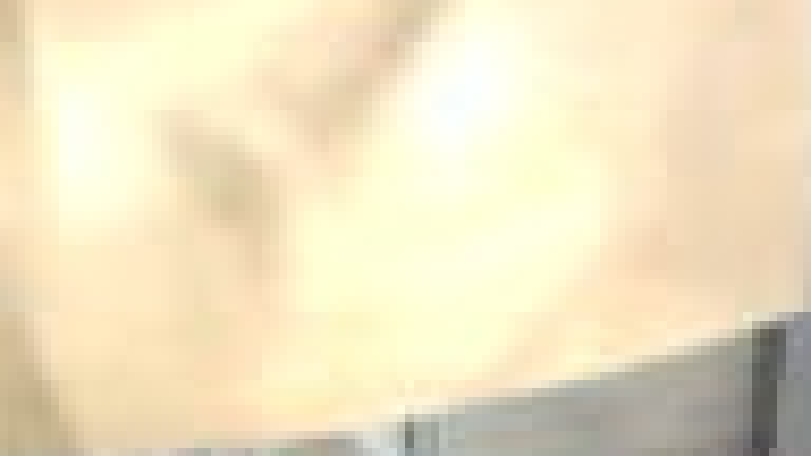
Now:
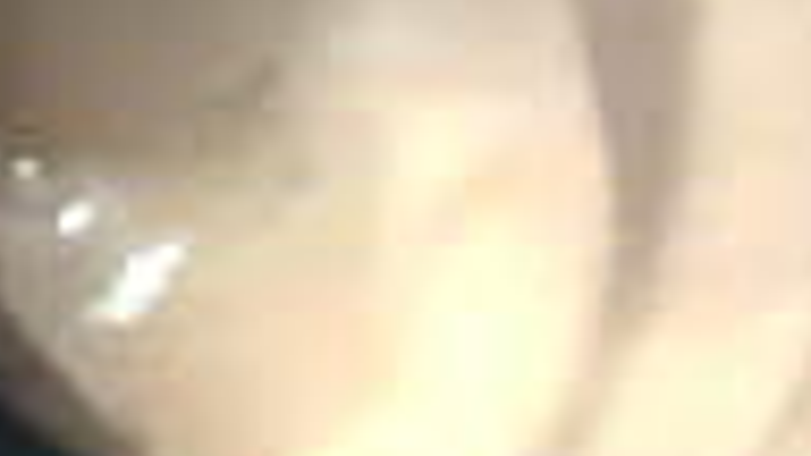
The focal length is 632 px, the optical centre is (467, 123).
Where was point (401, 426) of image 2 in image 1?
out of view
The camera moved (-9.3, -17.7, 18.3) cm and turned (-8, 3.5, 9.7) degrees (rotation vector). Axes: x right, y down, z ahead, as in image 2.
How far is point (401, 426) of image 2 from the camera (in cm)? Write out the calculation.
Match in image 1: out of view, so can't triangulate
Estimated depth ≈ 7.4 cm
